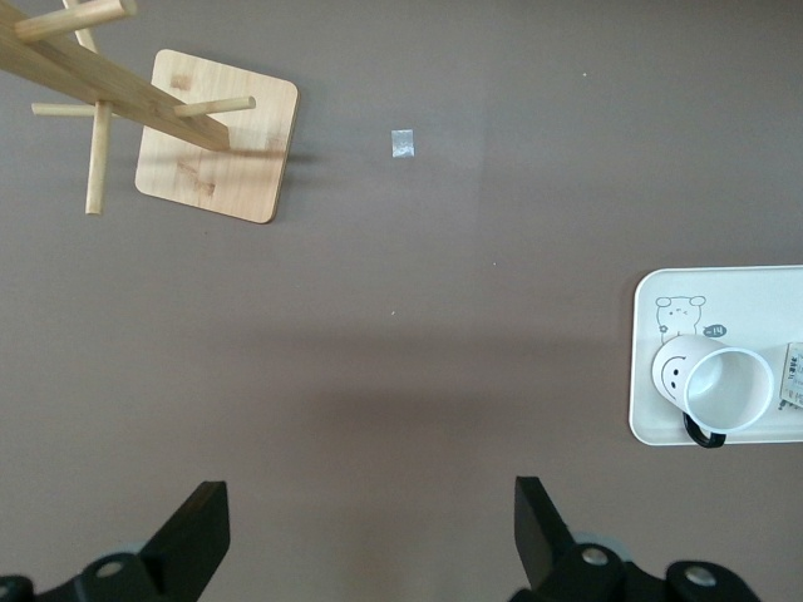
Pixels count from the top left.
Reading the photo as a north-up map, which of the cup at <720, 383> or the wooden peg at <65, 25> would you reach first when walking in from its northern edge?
the wooden peg
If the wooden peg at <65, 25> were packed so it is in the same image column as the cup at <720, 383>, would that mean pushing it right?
yes
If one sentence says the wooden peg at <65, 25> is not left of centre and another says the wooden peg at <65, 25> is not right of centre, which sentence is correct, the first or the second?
the second
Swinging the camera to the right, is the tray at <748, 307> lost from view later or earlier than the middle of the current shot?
later
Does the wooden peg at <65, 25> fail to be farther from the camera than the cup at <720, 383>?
yes
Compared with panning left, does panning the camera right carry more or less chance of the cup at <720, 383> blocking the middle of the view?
more
